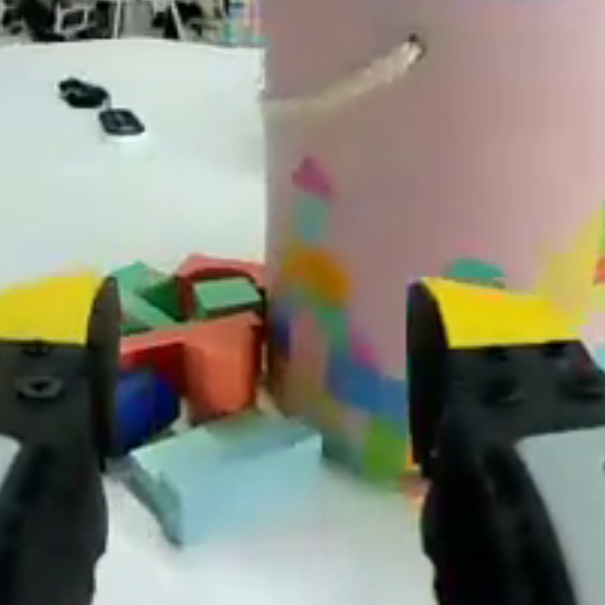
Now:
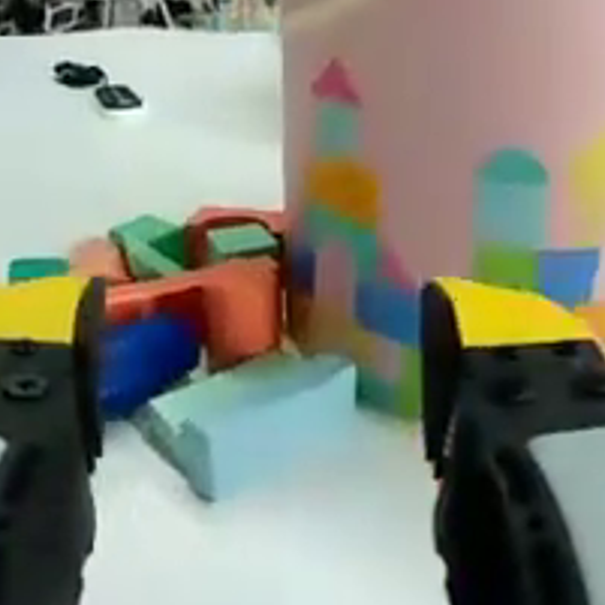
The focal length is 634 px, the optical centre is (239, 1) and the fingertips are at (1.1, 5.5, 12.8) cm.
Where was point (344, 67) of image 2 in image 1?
[321, 166]
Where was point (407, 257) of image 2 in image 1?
[375, 341]
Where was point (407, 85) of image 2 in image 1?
[380, 187]
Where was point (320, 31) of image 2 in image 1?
[300, 125]
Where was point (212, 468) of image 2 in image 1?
[183, 519]
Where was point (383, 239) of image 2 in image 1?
[353, 323]
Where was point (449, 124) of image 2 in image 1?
[418, 226]
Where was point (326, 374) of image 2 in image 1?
[294, 439]
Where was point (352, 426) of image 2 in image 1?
[319, 487]
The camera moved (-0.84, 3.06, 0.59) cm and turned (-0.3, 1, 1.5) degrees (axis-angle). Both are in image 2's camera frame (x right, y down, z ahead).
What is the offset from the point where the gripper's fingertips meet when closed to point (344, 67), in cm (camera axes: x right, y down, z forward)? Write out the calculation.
In image 1: (321, 166)
Lens distortion: small
Corrected for the turn = (321, 166) rotated by (0.3, -1, -1.5) degrees = (314, 160)
Shift in y = 160 - 67 = 93 px
Pixels from centre = 160 - 1 = 159 px
Depth = (focal length · move down - pixels from centre · move ahead) / shift = (634 · 3.06 - 159 · 0.59) / 93 = (1940.04 - 93.81) / 93 = 1846.23 / 93 = 19.9 cm
Right of the camera = (x - centre x) · depth / focal length = (344 - 239) · 19.9 / 634 = 3.3 cm
Down from the camera = (y - centre y) · depth / focal length = (67 - 1) · 19.9 / 634 = 2.1 cm
Offset = (right, down, depth) - fingertips = (3.3, 2.1, 19.9) - (1.1, 5.5, 12.8) = (2.2, -3.4, 7.1) cm
Between the fingers? no
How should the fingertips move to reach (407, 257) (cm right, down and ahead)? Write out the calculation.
In image 1: (375, 341)
Lens distortion: too large to triangulate
Depth by eye ≈ 18.1 cm
Right of the camera ≈ 5.2 cm
Down from the camera ≈ 8.0 cm
Offset = (right, down, depth) - fingertips = (5.2, 8.0, 18.1) - (1.1, 5.5, 12.8) = (4.1, 2.5, 5.3) cm
Between the fingers? no
